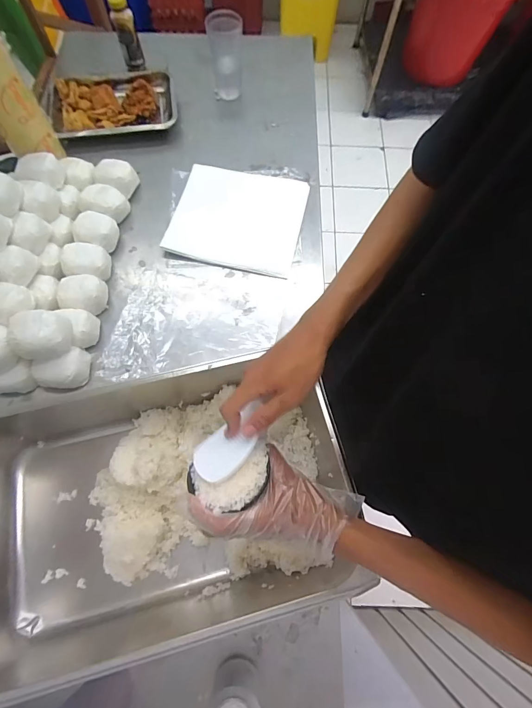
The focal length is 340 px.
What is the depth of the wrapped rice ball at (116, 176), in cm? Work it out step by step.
Edges: (95, 165), (138, 186)
True size ≈ 10.5 cm
Size in the image = √((138 - 95)² + (186 - 165)²) = 48 px
Distance = focal length · true size / size in the image = 340 · 10.5 / 48 = 74.4 cm
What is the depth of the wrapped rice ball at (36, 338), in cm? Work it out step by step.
Edges: (7, 334), (73, 334)
True size ≈ 11.2 cm
Size in the image = 73 - 7 = 66 px
Distance = focal length · true size / size in the image = 340 · 11.2 / 66 = 57.7 cm
